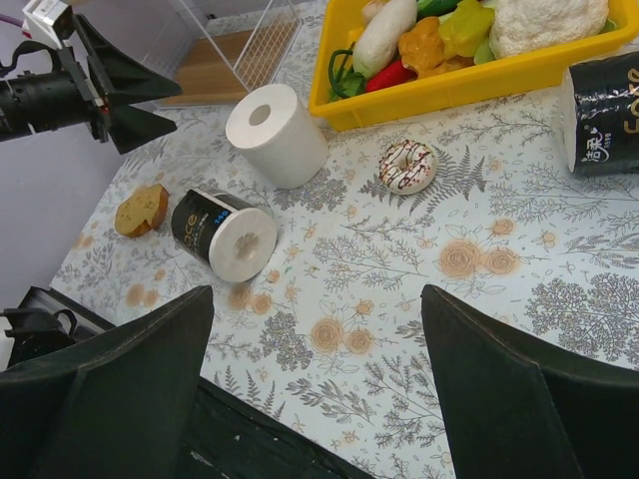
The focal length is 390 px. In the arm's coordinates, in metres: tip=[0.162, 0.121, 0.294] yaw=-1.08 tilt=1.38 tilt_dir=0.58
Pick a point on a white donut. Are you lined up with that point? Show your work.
White donut: pixel (409, 164)
Where the gripper would land, going straight down: (451, 389)
Error right in the picture ≈ -0.005 m
Error up in the picture ≈ 0.252 m
Picture right, in the arm's axes = (cos(yaw), sin(yaw)) = (cos(-1.08), sin(-1.08)) = (0.471, -0.882)
Picture up, in the arm's axes = (-sin(yaw), cos(yaw)) = (0.882, 0.471)
Move = error right × picture right + error up × picture up = -0.005 × (0.471, -0.882) + 0.252 × (0.882, 0.471) = (0.220, 0.123) m
Target = tip + move = (0.162, 0.121) + (0.220, 0.123) = (0.382, 0.244) m
Length of the move = √(0.220² + 0.123²) = 0.252 m
Lined up (within 0.02 m)? 0.252 ≥ 0.02, so no
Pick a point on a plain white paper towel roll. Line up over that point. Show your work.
Plain white paper towel roll: pixel (272, 129)
Where the gripper would land, going straight down: (451, 389)
Error right in the picture ≈ -0.155 m
Error up in the picture ≈ 0.307 m
Picture right, in the arm's axes = (cos(yaw), sin(yaw)) = (cos(-1.08), sin(-1.08)) = (0.471, -0.882)
Picture up, in the arm's axes = (-sin(yaw), cos(yaw)) = (0.882, 0.471)
Move = error right × picture right + error up × picture up = -0.155 × (0.471, -0.882) + 0.307 × (0.882, 0.471) = (0.198, 0.281) m
Target = tip + move = (0.162, 0.121) + (0.198, 0.281) = (0.360, 0.402) m
Length of the move = √(0.198² + 0.281²) = 0.344 m
Already lined up (within 0.02 m)? 0.344 ≥ 0.02, so no
